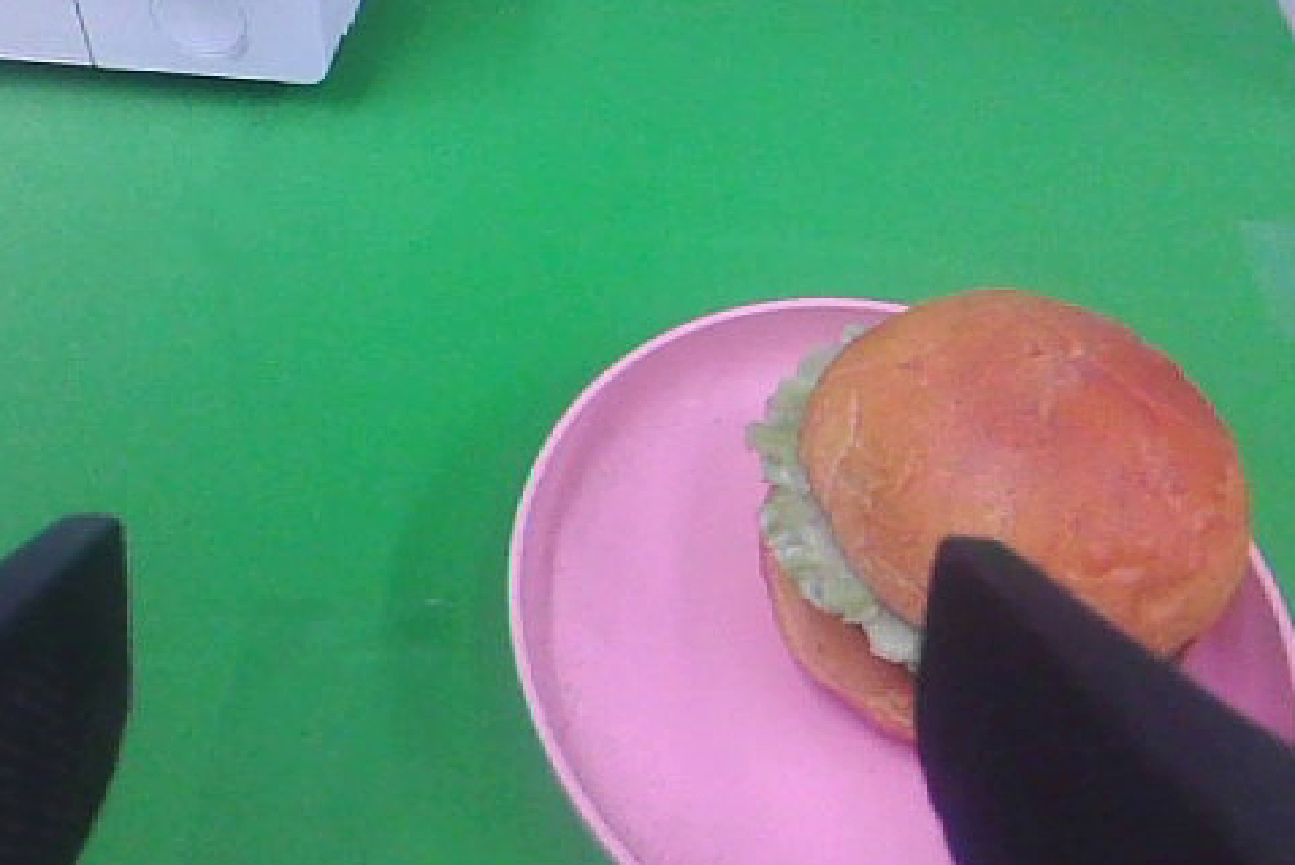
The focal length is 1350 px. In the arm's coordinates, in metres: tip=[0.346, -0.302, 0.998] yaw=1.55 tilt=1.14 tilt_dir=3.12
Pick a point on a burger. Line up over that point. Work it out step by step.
Burger: pixel (1014, 478)
Going straight down, the gripper lands: below the picture
Gap right in the picture ≈ 0.115 m
Gap up in the picture ≈ 0.119 m
Picture right, in the arm's axes = (cos(yaw), sin(yaw)) = (cos(1.55), sin(1.55)) = (0.021, 1.000)
Picture up, in the arm's axes = (-sin(yaw), cos(yaw)) = (-1.000, 0.021)
Move = gap right × picture right + gap up × picture up = 0.115 × (0.021, 1.000) + 0.119 × (-1.000, 0.021) = (-0.117, 0.117) m
New position = tip + move = (0.346, -0.302) + (-0.117, 0.117) = (0.229, -0.185) m
Length of the move = √((-0.117)² + 0.117²) = 0.165 m
Lined up to begin with (within 0.02 m)? 0.165 ≥ 0.02, so no
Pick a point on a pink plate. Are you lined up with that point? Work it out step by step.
Pink plate: pixel (621, 616)
Going straight down, the gripper lands: below the picture
Gap right in the picture ≈ 0.031 m
Gap up in the picture ≈ 0.134 m
Picture right, in the arm's axes = (cos(yaw), sin(yaw)) = (cos(1.55), sin(1.55)) = (0.021, 1.000)
Picture up, in the arm's axes = (-sin(yaw), cos(yaw)) = (-1.000, 0.021)
Move = gap right × picture right + gap up × picture up = 0.031 × (0.021, 1.000) + 0.134 × (-1.000, 0.021) = (-0.133, 0.034) m
New position = tip + move = (0.346, -0.302) + (-0.133, 0.034) = (0.213, -0.268) m
Length of the move = √((-0.133)² + 0.034²) = 0.137 m
Lined up (within 0.02 m)? 0.137 ≥ 0.02, so no
